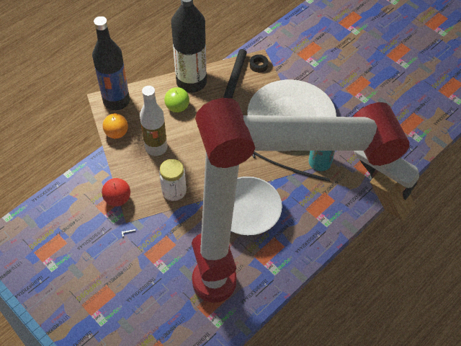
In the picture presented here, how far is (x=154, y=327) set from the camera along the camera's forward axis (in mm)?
1535

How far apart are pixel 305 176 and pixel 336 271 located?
2.743ft

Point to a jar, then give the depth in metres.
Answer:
[173, 179], 1.635 metres

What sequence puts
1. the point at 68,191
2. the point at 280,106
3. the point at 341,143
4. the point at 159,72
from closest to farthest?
the point at 341,143
the point at 68,191
the point at 280,106
the point at 159,72

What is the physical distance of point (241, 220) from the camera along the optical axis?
1686 millimetres

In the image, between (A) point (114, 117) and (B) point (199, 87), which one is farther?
(B) point (199, 87)

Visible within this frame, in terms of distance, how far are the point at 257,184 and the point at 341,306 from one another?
89.8 cm

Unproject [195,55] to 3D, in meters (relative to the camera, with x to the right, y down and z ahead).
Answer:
(-0.093, -0.311, 1.795)

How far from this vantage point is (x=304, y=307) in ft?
7.93

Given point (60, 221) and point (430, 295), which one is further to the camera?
point (430, 295)

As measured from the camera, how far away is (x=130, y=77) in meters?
3.00

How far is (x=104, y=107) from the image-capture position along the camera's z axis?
6.176 feet

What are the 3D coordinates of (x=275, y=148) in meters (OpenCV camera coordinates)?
(0.076, -0.042, 1.133)

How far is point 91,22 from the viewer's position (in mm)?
3189

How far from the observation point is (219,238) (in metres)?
1.35

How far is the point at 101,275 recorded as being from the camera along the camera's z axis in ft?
5.26

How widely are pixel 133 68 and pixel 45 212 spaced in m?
1.45

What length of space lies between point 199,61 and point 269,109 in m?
0.23
